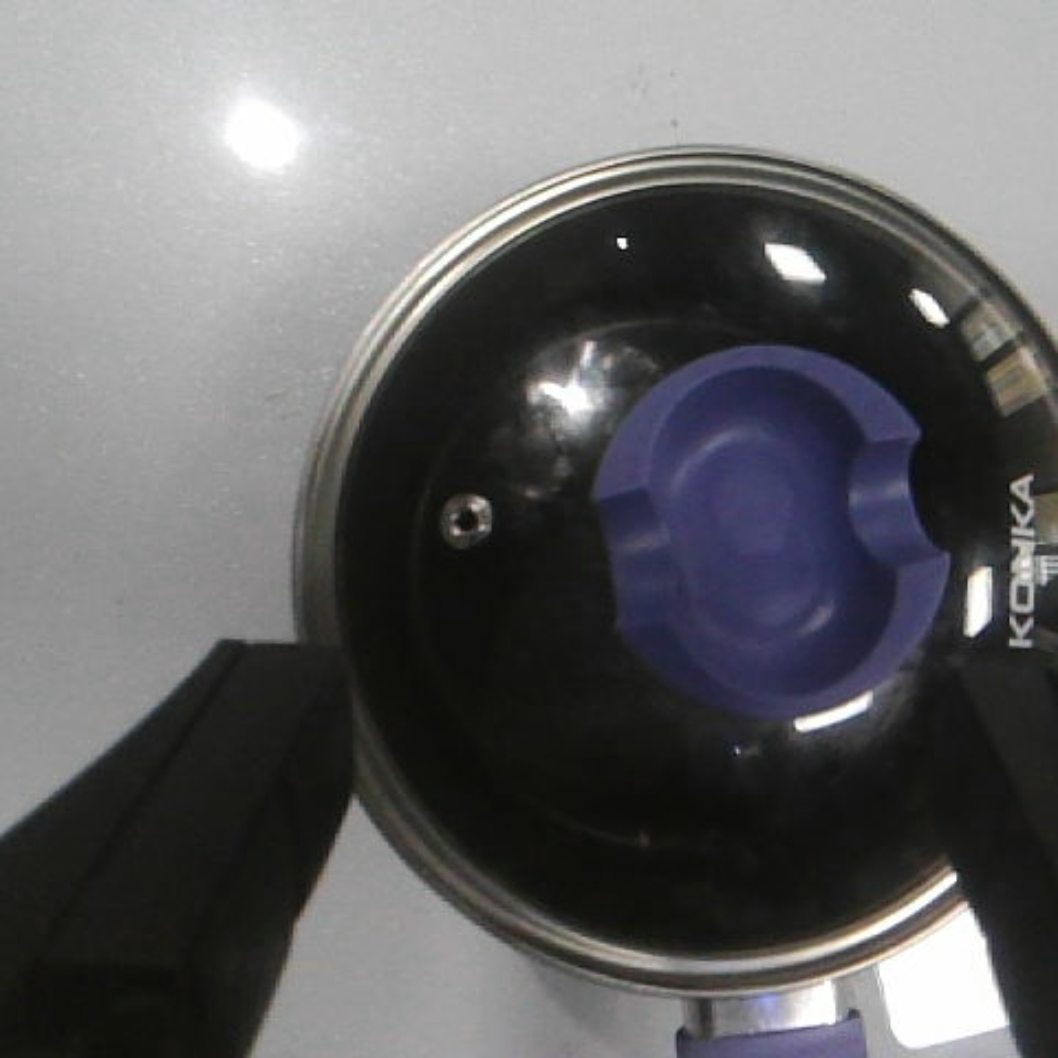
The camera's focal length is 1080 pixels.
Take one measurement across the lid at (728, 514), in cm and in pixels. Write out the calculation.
Actual size ≈ 17.1 cm
Endpoints: (471, 912), (922, 216)
Apparent size = √((922 − 471)² + (912 − 216)²) = 829 px
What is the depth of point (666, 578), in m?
0.176
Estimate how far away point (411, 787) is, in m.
0.215
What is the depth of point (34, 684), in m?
0.291
